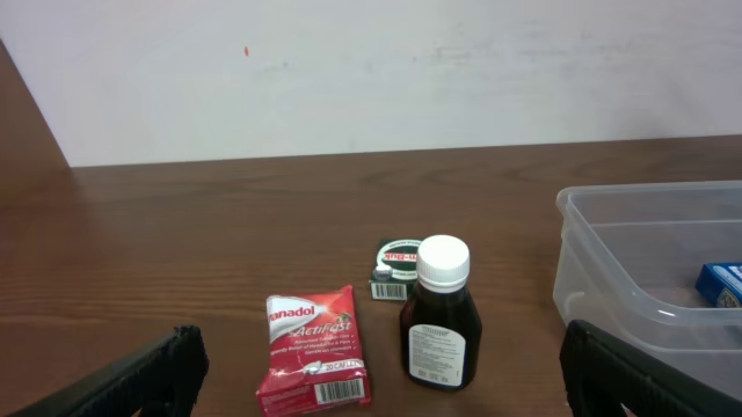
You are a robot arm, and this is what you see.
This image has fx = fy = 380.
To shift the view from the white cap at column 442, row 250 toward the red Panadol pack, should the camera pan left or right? left
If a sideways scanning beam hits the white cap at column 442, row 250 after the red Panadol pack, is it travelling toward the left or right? right
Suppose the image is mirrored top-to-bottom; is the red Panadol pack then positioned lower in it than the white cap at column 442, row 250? no
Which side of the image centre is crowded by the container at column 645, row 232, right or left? right
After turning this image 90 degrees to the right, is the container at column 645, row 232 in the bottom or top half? bottom
